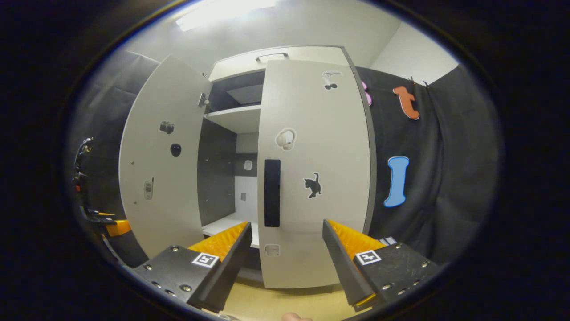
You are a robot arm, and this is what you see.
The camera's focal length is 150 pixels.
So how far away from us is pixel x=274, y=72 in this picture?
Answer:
Roughly 30.1 cm
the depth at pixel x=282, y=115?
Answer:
Roughly 29.4 cm
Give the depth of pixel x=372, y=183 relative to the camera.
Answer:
Roughly 28.7 cm
